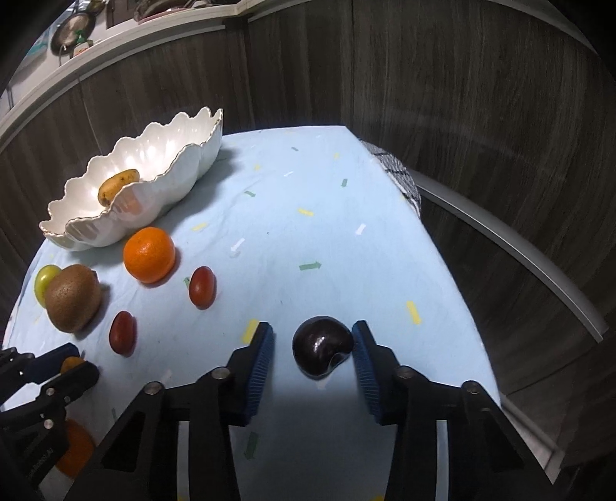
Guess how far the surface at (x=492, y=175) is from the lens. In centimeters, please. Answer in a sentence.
The distance between the lens and the surface at (x=492, y=175) is 22.8 cm.
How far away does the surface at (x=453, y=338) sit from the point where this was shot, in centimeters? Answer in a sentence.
The distance from the camera to the surface at (x=453, y=338) is 11.4 cm.
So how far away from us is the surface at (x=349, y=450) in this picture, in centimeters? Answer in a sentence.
The range from the camera to the surface at (x=349, y=450) is 8.6 cm.
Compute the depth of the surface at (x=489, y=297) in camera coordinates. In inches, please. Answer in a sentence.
The surface at (x=489, y=297) appears at a camera distance of 12.9 in.
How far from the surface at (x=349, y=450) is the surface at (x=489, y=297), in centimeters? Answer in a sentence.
The distance of the surface at (x=489, y=297) from the surface at (x=349, y=450) is about 38.4 cm.
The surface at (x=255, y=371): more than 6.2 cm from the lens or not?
yes
